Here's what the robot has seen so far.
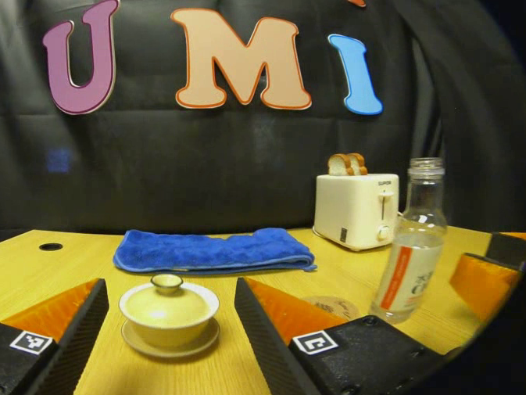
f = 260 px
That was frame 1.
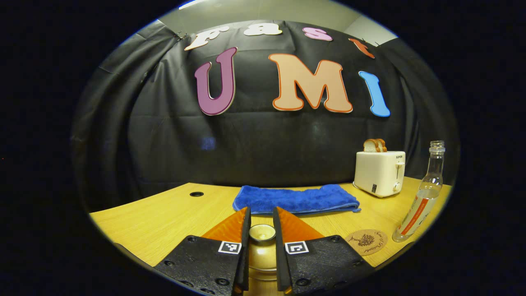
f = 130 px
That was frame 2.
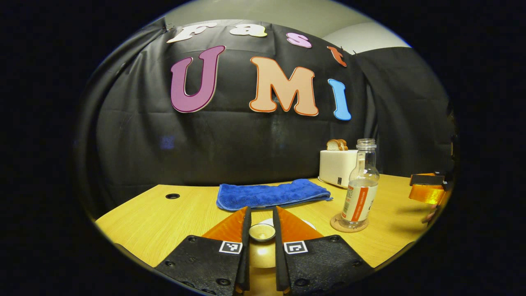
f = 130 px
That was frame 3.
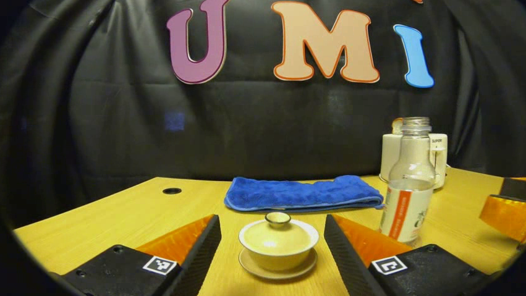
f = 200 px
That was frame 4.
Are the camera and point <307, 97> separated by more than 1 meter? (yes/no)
no
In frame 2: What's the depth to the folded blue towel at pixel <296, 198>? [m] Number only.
0.307
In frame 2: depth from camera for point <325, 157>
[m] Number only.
0.469
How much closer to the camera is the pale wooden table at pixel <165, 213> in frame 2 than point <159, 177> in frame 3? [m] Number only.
0.206
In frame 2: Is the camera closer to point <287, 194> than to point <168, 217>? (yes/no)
no
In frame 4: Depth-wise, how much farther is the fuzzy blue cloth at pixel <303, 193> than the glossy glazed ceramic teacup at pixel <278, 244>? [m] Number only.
0.220
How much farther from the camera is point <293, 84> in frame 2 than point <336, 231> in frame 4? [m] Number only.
0.300
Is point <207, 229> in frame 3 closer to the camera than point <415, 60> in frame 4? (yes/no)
yes
